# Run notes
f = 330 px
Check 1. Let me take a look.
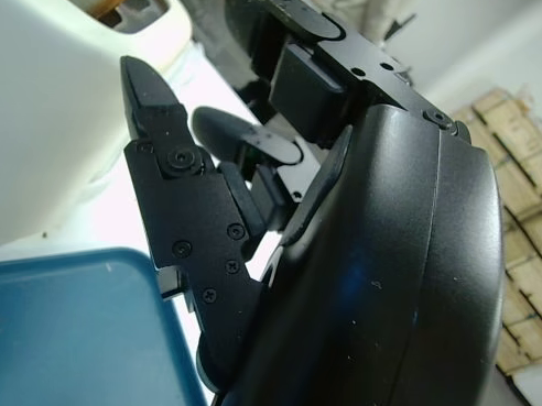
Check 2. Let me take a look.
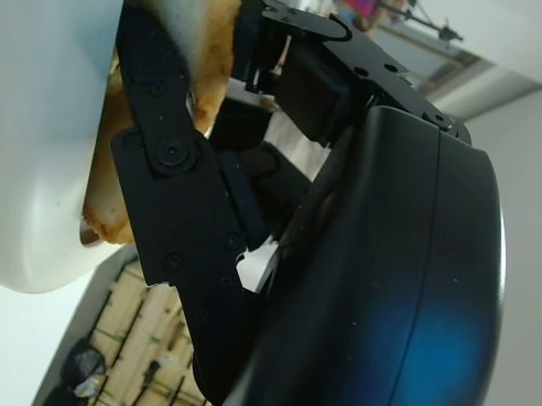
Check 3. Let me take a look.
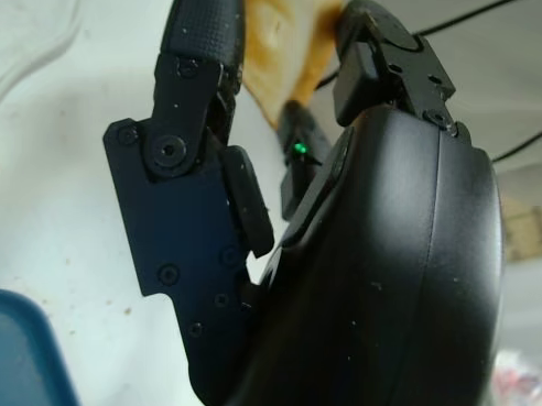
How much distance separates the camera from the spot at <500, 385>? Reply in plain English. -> Close to 125.4 cm.
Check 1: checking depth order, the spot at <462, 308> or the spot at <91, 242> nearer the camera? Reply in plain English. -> The spot at <462, 308>, it seems.
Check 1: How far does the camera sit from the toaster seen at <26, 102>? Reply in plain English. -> It's roughly 13.8 cm from the lens.
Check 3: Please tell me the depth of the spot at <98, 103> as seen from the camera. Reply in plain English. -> It's roughly 26.8 cm from the lens.
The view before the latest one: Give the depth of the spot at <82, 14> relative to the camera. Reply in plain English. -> I'd say 7.2 cm.
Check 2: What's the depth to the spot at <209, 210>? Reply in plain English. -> 7.5 cm, roughly.
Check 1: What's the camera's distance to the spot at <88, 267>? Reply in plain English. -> Somewhere near 24.1 cm.
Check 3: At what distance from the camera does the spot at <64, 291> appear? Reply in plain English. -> Depth: 21.4 cm.
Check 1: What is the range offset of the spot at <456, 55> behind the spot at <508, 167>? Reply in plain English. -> The gap is 47.7 cm.
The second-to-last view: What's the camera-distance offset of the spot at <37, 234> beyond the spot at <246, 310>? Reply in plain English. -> Close to 2.6 cm.
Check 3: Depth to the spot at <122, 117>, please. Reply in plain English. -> Approximately 28.4 cm.
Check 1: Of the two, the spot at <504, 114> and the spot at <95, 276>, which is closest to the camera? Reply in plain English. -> It's the spot at <95, 276>.
